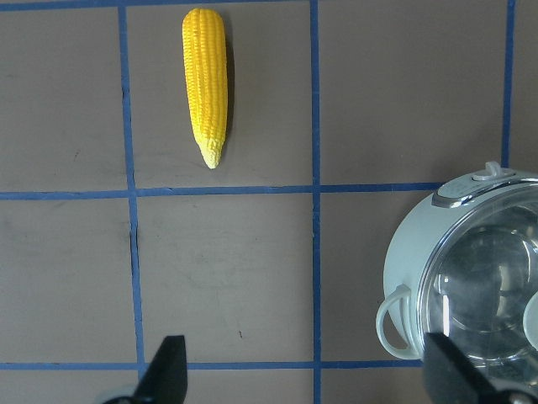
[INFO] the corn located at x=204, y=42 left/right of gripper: left
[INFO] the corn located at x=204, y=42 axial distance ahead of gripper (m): 0.301
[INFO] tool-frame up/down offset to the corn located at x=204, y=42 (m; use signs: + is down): -0.208
